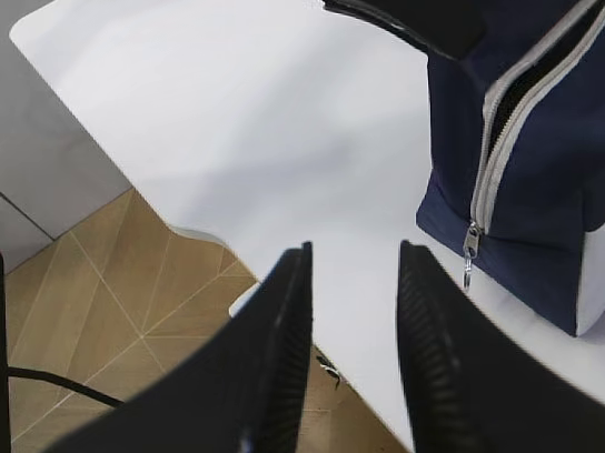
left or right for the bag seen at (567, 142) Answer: right
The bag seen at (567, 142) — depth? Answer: 24cm
